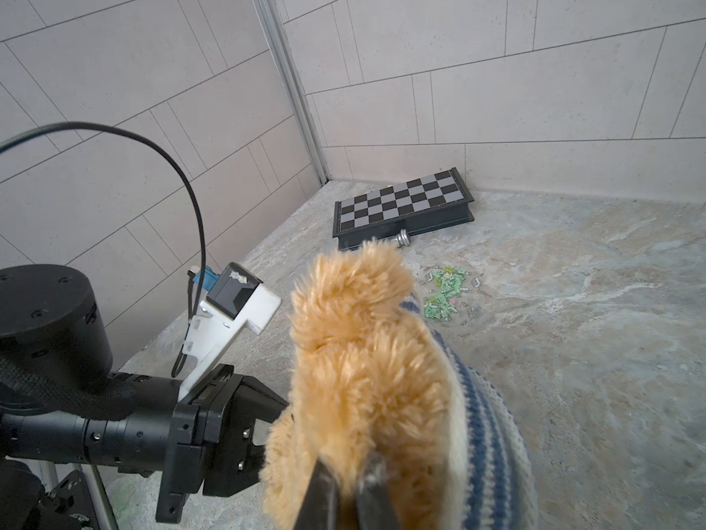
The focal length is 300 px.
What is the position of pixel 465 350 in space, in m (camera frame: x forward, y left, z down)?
(0.359, -0.135, 0.098)

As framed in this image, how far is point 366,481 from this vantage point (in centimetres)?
6.5

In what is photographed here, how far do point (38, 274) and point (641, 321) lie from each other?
1.702 ft

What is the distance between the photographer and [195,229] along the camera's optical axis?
25.31 inches

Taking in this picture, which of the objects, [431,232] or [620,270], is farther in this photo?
[431,232]

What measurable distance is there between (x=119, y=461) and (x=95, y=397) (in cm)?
4.5

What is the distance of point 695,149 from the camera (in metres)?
0.422

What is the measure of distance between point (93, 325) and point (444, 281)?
0.396 metres

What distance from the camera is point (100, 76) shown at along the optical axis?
494 mm

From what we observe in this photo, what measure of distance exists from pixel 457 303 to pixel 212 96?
2.013 ft

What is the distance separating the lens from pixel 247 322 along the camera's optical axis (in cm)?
20.3

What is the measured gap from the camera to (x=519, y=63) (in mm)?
478

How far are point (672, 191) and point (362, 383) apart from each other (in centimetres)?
60.1

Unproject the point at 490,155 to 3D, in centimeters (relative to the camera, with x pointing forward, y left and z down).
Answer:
(57.9, -25.4, -18.7)

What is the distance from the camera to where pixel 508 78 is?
496 millimetres

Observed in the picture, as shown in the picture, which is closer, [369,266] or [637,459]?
[369,266]

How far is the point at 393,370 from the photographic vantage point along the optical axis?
0.088m

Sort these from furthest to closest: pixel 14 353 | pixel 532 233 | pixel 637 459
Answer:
pixel 532 233 > pixel 637 459 > pixel 14 353

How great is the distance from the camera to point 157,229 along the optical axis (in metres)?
0.589

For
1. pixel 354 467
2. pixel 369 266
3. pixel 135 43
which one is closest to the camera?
pixel 354 467

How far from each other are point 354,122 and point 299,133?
6.55 inches

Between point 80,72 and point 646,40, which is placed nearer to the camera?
point 646,40

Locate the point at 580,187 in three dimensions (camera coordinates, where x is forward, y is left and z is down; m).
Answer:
(0.520, -0.375, -0.117)
